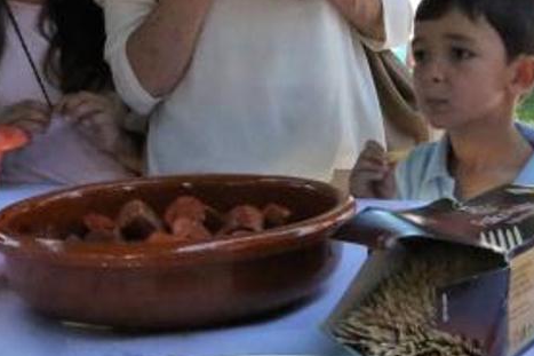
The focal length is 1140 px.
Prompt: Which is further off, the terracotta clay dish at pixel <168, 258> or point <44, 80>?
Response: Point <44, 80>.

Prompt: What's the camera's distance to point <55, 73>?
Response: 1.54 m.

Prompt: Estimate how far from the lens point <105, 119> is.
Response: 1.50 m.

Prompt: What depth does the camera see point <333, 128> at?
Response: 1.50 m.

